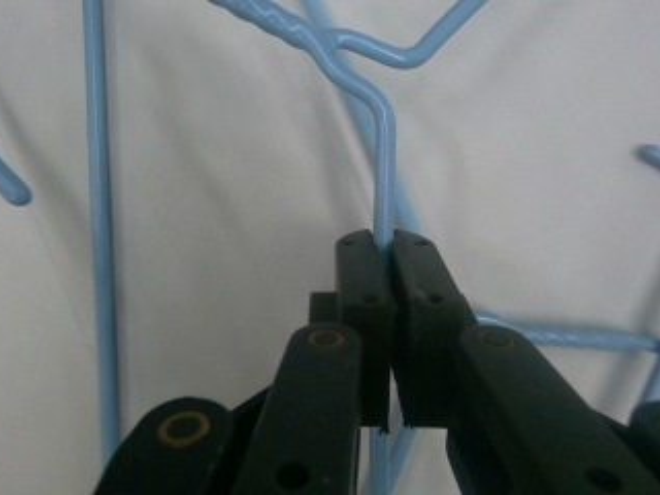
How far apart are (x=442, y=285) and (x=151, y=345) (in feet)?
0.306

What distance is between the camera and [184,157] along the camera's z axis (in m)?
0.130

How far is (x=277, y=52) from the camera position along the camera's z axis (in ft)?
0.418

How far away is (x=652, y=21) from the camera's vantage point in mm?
123

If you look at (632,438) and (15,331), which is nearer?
(632,438)

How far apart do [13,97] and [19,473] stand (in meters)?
0.112

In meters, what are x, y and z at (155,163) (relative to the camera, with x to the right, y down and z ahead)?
(-0.050, -0.024, 0.131)

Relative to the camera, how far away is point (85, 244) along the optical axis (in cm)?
13.3

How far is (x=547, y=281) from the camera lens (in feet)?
0.421

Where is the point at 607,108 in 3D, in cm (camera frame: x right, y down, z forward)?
(7.9, -4.0, 12.5)

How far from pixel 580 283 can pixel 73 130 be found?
0.154m

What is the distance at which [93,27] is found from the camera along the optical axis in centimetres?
12.8

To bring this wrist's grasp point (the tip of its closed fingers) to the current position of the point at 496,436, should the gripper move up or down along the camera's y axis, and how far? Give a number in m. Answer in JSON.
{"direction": "down", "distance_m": 0.017}

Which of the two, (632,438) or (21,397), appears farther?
(21,397)

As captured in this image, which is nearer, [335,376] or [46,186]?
[335,376]

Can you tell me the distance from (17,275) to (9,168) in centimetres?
3.2

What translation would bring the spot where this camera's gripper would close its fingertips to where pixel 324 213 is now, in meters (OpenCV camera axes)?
(-0.013, -0.016, 0.017)

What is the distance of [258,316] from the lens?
5.19 inches

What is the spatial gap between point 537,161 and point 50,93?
5.57 inches

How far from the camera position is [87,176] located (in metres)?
0.132

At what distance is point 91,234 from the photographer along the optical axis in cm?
13.2

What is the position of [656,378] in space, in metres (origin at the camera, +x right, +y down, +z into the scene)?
(0.095, 0.038, 0.128)

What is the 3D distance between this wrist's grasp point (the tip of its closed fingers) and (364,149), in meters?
0.038

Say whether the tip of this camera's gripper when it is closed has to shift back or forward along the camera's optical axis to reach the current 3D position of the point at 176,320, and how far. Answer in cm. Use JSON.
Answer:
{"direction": "forward", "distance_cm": 2.1}
